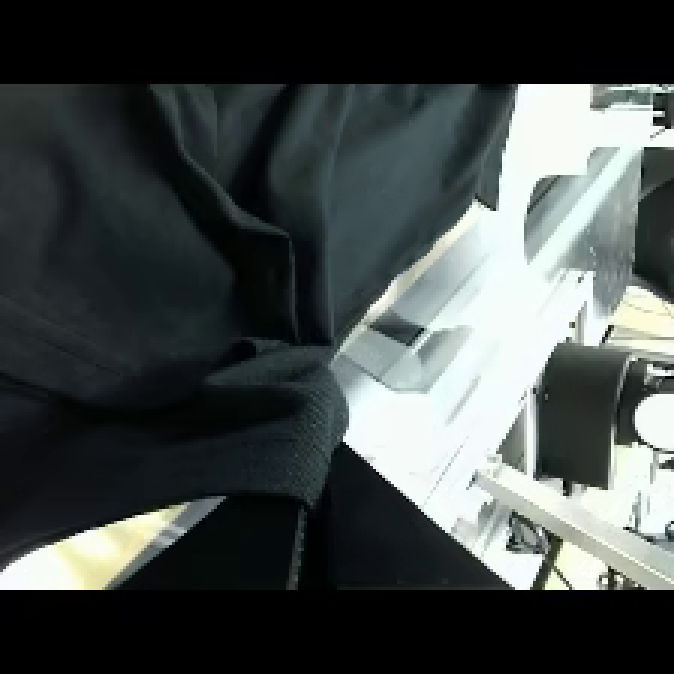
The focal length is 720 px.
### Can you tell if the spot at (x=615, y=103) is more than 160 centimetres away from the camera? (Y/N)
N.

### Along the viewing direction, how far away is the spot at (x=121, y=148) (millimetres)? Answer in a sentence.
In camera coordinates, the spot at (x=121, y=148) has a depth of 245 millimetres.

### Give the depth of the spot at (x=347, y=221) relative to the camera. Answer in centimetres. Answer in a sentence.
From the viewpoint of this photo, the spot at (x=347, y=221) is 39.2 centimetres away.

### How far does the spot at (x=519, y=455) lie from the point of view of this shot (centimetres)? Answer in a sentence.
The z-distance from the camera to the spot at (x=519, y=455) is 70.6 centimetres.

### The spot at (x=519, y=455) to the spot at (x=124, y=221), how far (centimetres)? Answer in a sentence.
Going straight from the spot at (x=519, y=455) to the spot at (x=124, y=221) covers 54.5 centimetres.

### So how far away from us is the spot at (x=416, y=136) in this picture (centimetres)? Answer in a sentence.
The distance between the lens and the spot at (x=416, y=136) is 42.2 centimetres.

